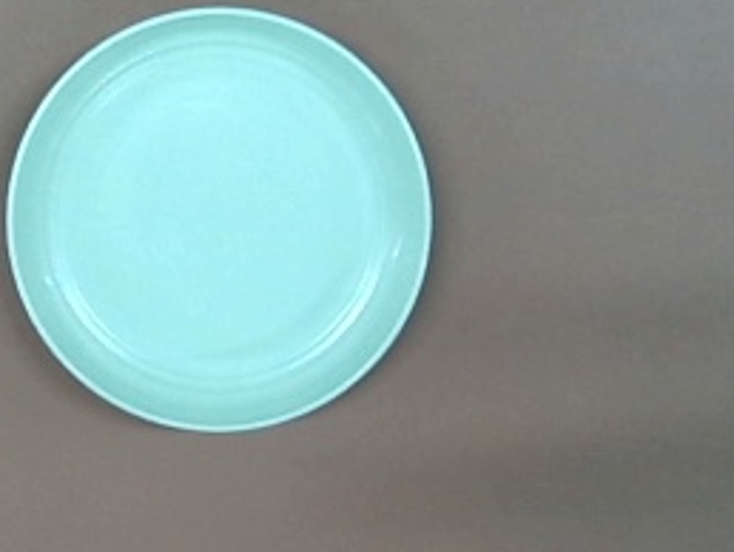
1. Please verify whether the lens is less than 40in from the point at (425,394).
yes
2. The point at (305,200) is how far from the point at (317,21), in inches? Tell me briefly.
3.3in
3. Taking 50in as the threshold, is the point at (305,200) beyond it from the camera?
no
4. How far into the scene is the point at (633,72), counting from the camera, in inches? Tell me briefly.
Maybe 21.9in.
